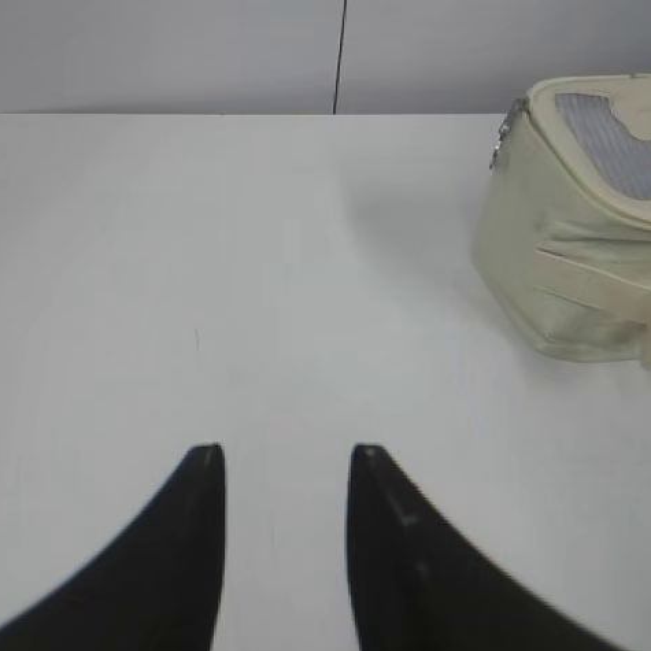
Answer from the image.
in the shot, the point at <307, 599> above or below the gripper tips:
below
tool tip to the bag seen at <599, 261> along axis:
217 mm
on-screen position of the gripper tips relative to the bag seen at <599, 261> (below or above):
below
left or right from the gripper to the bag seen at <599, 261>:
right
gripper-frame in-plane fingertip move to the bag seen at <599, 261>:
right 155 mm and down 21 mm
